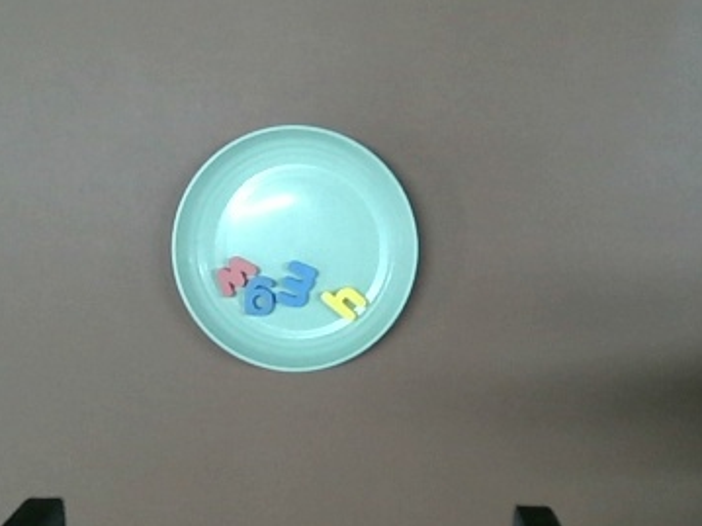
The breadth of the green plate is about 201 mm.
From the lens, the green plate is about 632 mm away.
